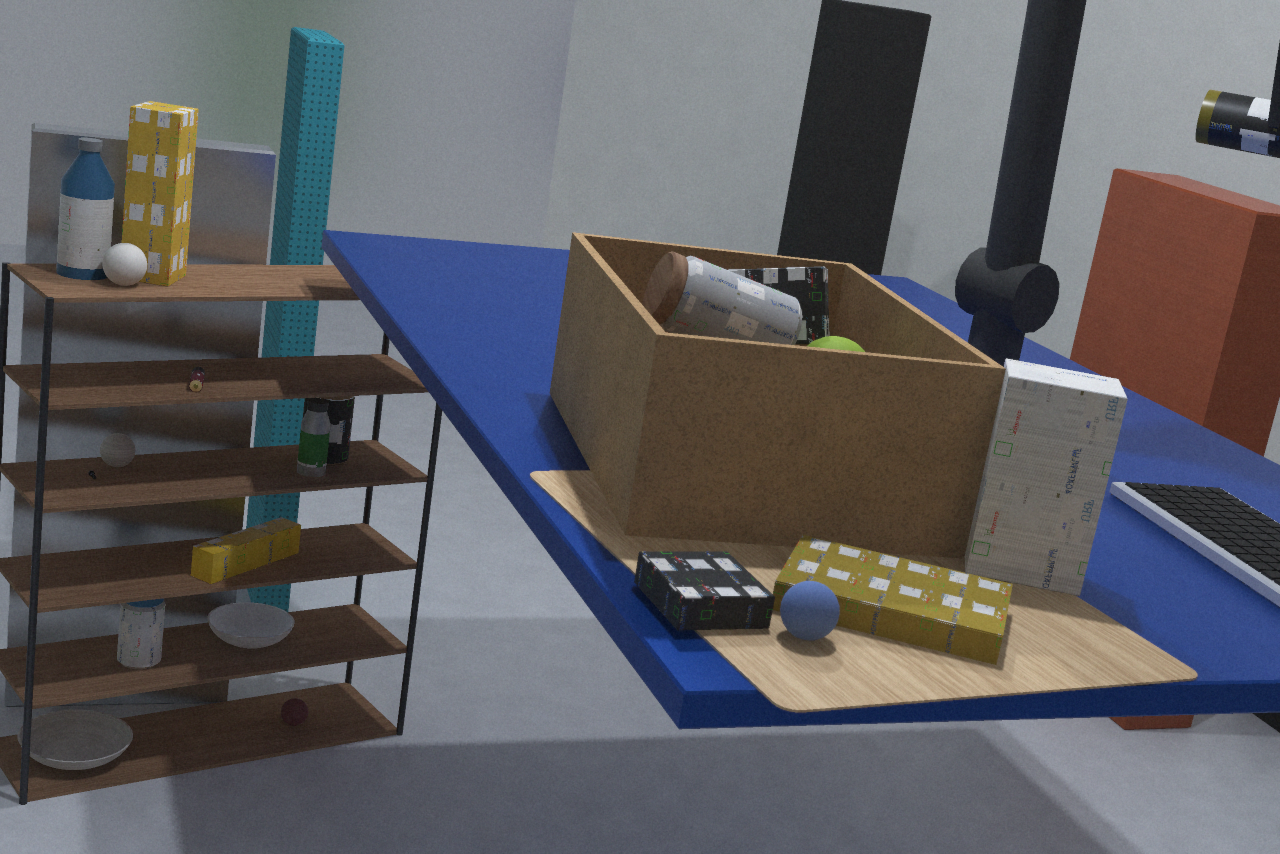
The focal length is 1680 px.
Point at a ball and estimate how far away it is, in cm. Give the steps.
Location: (809, 610)
Opposite edges: (789, 589), (830, 631)
Apparent size = √((830 - 789)² + (631 - 589)²) = 59 px
Real size ≈ 4.2 cm
Depth = focal length × real size / apparent size = 1680 × 4.2 / 59 = 119.6 cm
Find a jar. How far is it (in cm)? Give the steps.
Location: (718, 303)
Opposite edges: (649, 281), (796, 340)
Apparent size = √((796 - 649)² + (340 - 281)²) = 158 px
Real size ≈ 14.2 cm
Depth = focal length × real size / apparent size = 1680 × 14.2 / 158 = 151.0 cm
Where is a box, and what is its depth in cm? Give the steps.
Location: (1045, 476)
Opposite edges: (1024, 584), (1068, 370)
Apparent size = √((1068 - 1024)² + (584 - 370)²) = 218 px
Real size ≈ 18.1 cm
Depth = focal length × real size / apparent size = 1680 × 18.1 / 218 = 139.5 cm
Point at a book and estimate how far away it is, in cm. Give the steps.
Location: (903, 598)
Opposite edges: (781, 571), (1004, 624)
Apparent size = √((1004 - 781)² + (624 - 571)²) = 229 px
Real size ≈ 16.9 cm
Depth = focal length × real size / apparent size = 1680 × 16.9 / 229 = 124.0 cm
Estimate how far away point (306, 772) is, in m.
2.523
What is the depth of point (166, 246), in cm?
225.5
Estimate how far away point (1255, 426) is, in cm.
298.6
